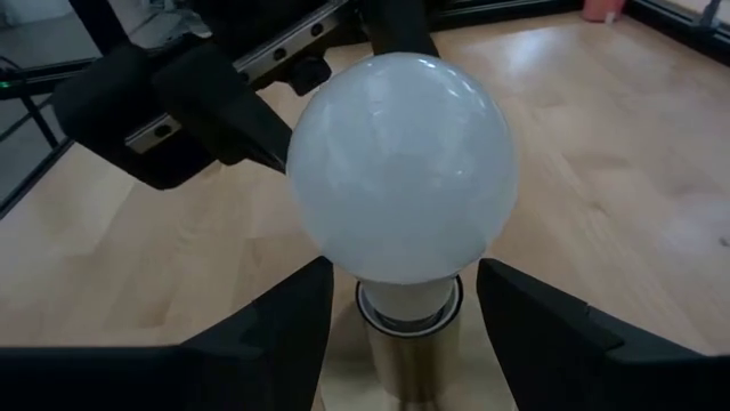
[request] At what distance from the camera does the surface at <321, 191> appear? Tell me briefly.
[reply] I'd say 8.4 cm.
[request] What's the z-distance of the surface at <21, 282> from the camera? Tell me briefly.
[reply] Somewhere near 28.0 cm.
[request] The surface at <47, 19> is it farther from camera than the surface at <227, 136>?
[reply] yes
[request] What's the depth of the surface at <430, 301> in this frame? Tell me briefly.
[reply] About 11.7 cm.
